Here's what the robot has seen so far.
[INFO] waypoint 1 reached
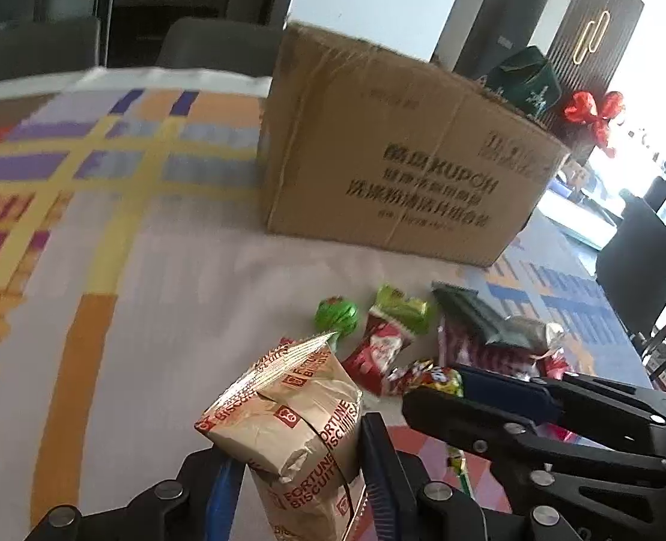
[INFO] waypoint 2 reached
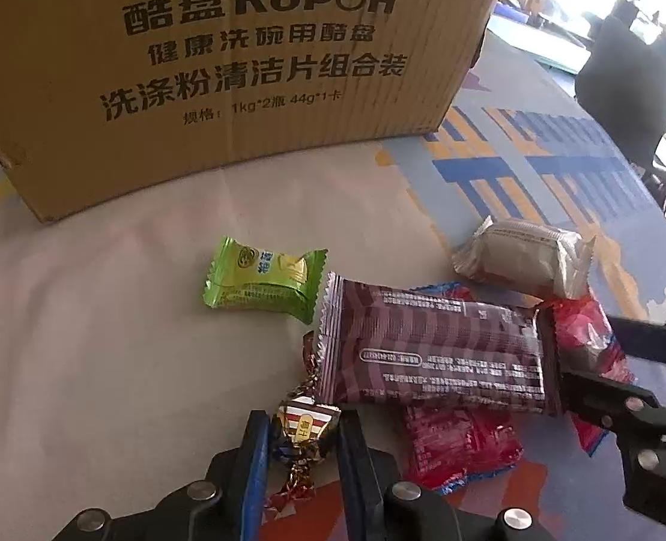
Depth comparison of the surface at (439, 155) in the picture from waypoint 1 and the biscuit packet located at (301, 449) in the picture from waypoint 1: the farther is the surface at (439, 155) in the picture from waypoint 1.
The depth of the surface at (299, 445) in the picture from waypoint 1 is 3.6 in.
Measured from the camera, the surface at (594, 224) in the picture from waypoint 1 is 97.5 in away.
